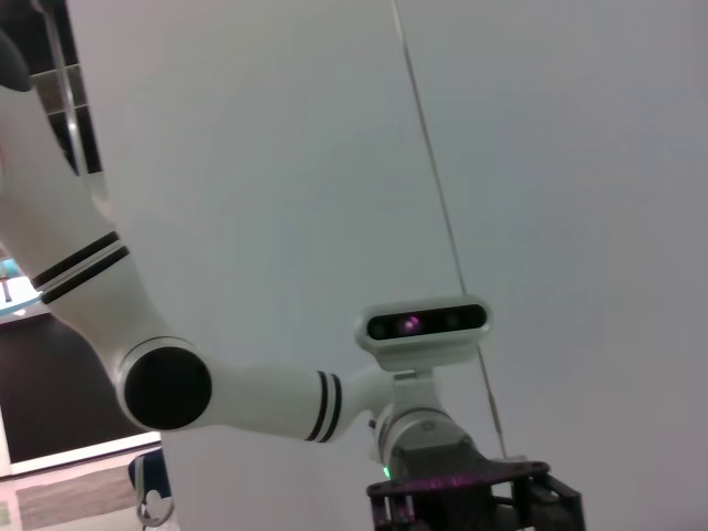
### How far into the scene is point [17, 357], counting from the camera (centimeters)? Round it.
approximately 364 cm

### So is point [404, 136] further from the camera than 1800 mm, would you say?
nope

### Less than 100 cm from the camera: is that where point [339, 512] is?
yep

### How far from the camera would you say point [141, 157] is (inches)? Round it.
approximately 32 in

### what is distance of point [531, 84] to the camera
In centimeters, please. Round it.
approximately 82 cm

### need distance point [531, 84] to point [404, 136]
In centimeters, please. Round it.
approximately 17 cm

